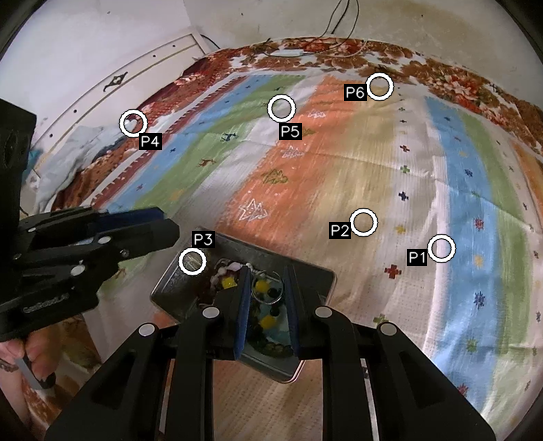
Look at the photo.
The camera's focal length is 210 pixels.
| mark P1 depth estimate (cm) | 19.9 |
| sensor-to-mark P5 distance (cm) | 44.6 |
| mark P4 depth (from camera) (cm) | 58.7 |
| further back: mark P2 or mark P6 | mark P6 |
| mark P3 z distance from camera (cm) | 20.4 |
